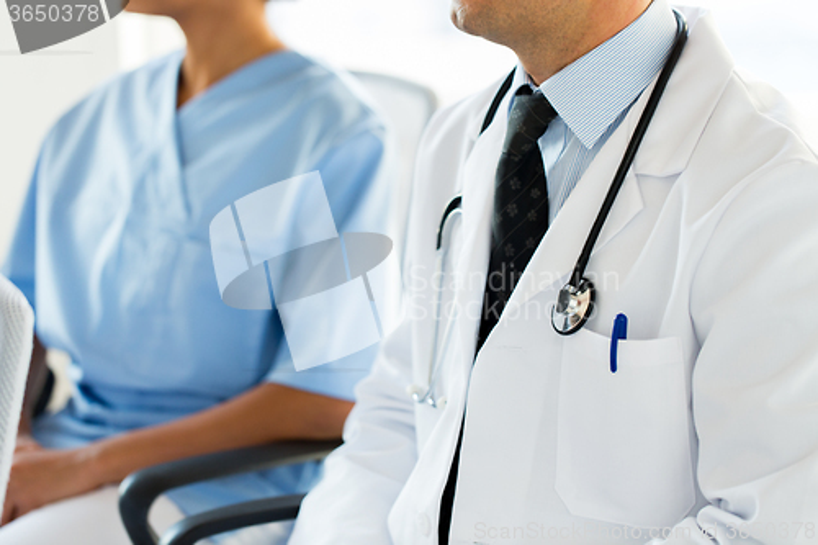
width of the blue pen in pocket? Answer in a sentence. I'd estimate 1.2cm.
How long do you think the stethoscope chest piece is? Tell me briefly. Approximately 4.8cm.
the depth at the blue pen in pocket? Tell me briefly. Depth: 86.5cm.
